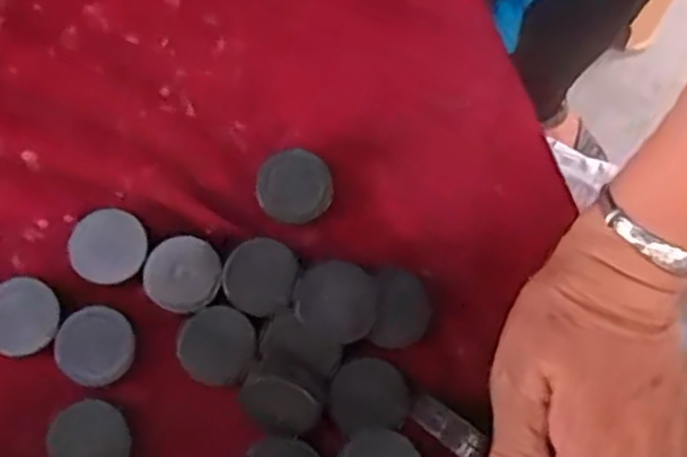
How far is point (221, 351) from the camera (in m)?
0.326
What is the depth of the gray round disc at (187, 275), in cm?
33.6
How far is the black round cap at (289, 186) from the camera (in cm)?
35.1
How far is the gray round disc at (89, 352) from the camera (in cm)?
32.7
